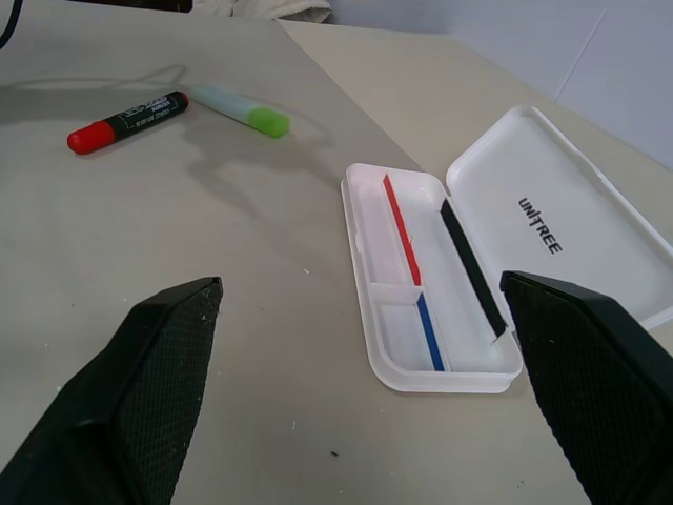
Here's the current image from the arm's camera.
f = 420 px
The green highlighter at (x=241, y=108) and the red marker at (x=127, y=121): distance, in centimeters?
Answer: 9.7 centimeters
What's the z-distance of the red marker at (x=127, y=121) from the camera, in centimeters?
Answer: 32.4 centimeters
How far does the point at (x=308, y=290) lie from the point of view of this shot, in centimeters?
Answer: 25.2 centimeters
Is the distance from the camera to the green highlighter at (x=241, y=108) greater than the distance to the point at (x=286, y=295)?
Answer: Yes
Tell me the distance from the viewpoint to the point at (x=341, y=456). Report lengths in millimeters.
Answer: 186 millimeters
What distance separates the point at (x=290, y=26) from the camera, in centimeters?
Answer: 64.6 centimeters
